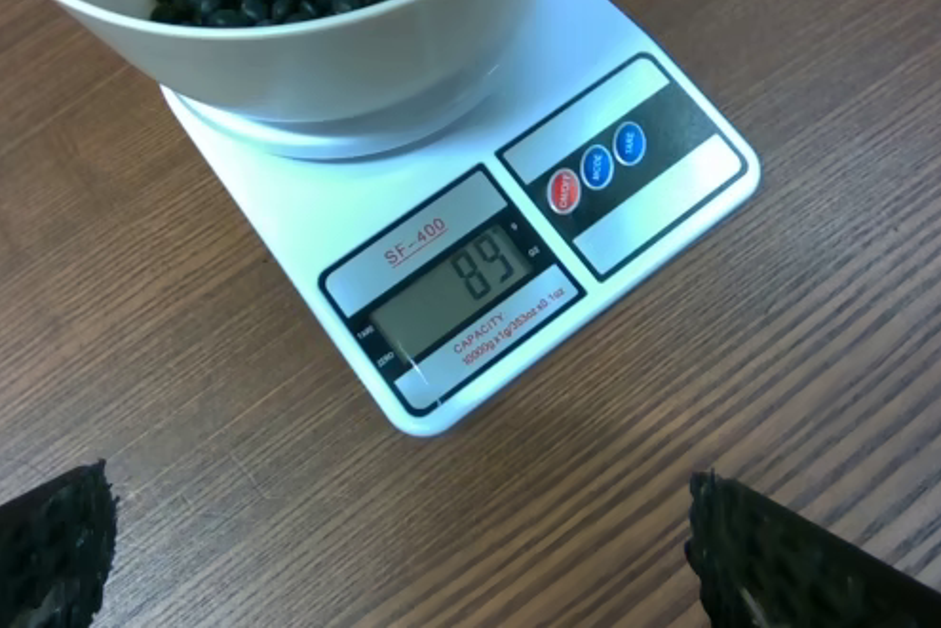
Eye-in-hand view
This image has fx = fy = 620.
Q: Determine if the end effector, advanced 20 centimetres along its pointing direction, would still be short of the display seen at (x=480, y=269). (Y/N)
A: N
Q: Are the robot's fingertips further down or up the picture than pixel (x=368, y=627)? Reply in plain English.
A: The robot's fingertips are further up in the picture.
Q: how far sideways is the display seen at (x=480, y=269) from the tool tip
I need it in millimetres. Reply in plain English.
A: Lining my fingers up with the display seen at (x=480, y=269) takes a sideways move of 20 millimetres right.
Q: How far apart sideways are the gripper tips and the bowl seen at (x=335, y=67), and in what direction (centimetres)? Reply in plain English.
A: The left/right displacement of the bowl seen at (x=335, y=67) relative to the tool tip is 1.9 centimetres left.
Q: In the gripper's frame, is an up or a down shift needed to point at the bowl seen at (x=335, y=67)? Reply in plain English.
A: For pointing at the bowl seen at (x=335, y=67), the required vertical shift in the end effector's frame is up.
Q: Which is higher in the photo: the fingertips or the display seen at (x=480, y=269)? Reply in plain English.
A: In the photo, the display seen at (x=480, y=269) appears higher than the fingertips.
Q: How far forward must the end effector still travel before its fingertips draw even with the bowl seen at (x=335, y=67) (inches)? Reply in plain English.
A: The approach depth from the fingertips to the bowl seen at (x=335, y=67) is about 3.2 inches.
